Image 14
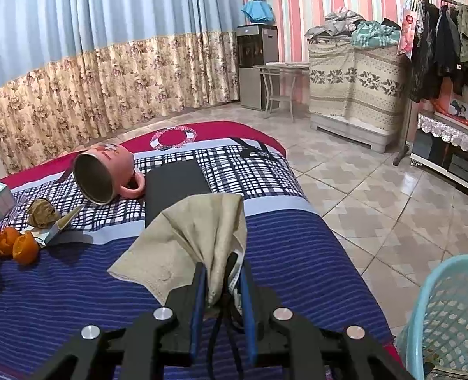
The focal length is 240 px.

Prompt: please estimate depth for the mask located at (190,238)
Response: Seen from the camera, the mask located at (190,238) lies at a depth of 133 mm.

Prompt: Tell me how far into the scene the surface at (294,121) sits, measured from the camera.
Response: The estimated depth of the surface at (294,121) from the camera is 2195 mm.

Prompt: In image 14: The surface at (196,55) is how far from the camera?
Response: Along the camera's viewing axis, the surface at (196,55) is 2348 mm out.

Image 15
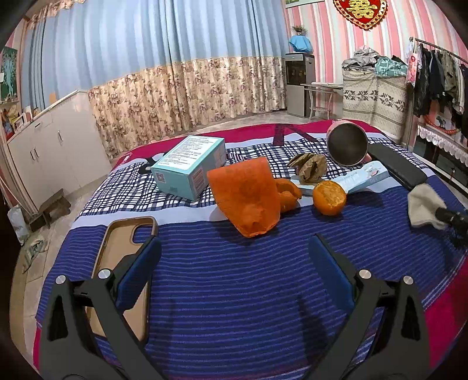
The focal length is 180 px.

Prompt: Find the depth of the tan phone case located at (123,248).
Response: The tan phone case located at (123,248) has a depth from the camera of 171 mm.

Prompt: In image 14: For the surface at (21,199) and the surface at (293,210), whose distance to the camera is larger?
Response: From the camera's viewpoint, the farther of the surface at (21,199) and the surface at (293,210) is the surface at (21,199).

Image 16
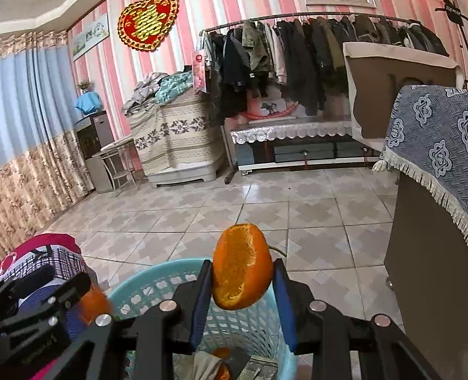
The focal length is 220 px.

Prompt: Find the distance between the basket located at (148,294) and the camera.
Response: From the viewpoint of this photo, the basket located at (148,294) is 278 mm away.

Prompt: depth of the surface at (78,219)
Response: Relative to the camera, the surface at (78,219) sits at a depth of 1903 mm.

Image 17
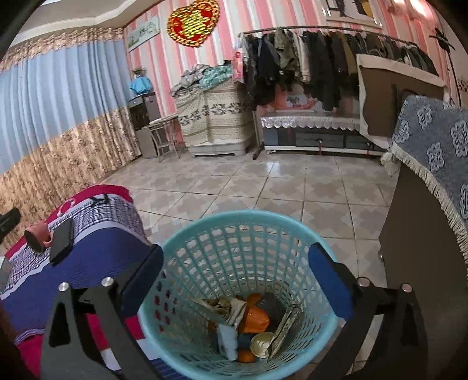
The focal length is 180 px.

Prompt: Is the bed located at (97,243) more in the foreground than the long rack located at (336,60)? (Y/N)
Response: Y.

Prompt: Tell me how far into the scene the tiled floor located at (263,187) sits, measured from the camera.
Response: The camera depth at the tiled floor located at (263,187) is 1311 mm.

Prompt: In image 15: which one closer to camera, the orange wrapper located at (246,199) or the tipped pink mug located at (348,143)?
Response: Between the orange wrapper located at (246,199) and the tipped pink mug located at (348,143), the one that comes first in depth is the orange wrapper.

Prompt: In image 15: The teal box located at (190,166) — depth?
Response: Seen from the camera, the teal box located at (190,166) lies at a depth of 226 mm.

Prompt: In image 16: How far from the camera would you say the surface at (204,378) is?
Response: From where the picture was taken, the surface at (204,378) is about 242 mm away.

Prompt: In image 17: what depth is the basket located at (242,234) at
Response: The range from the camera to the basket located at (242,234) is 298 mm.

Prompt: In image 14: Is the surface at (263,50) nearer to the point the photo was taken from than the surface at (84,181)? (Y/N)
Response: N.

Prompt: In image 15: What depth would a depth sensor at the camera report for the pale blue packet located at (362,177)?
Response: The camera is separated from the pale blue packet located at (362,177) by 195 mm.

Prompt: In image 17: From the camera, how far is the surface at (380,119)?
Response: The estimated depth of the surface at (380,119) from the camera is 1019 mm.

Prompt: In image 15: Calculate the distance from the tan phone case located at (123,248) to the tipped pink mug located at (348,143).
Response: As the crow flies, the tan phone case located at (123,248) to the tipped pink mug located at (348,143) is 363 mm.

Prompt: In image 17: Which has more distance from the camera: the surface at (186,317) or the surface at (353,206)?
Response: In terms of distance to the camera, between the surface at (353,206) and the surface at (186,317) the larger belongs to the surface at (353,206).

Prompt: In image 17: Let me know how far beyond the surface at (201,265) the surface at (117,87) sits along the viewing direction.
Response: Relative to the camera, the surface at (117,87) is deeper than the surface at (201,265) by 1734 mm.

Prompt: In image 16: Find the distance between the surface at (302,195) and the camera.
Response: The camera sees the surface at (302,195) at a depth of 1401 mm.

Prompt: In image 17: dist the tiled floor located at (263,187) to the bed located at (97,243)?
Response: The bed located at (97,243) lies at a distance from the tiled floor located at (263,187) of about 1162 mm.

